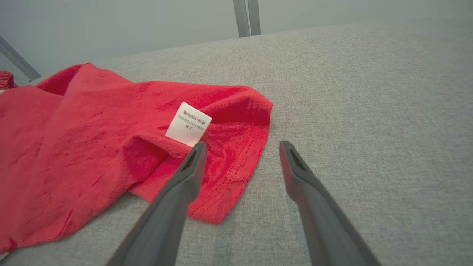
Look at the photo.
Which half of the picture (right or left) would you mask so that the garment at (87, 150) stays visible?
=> right
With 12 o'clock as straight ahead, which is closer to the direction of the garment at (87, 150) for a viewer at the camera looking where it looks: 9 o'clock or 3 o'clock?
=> 9 o'clock
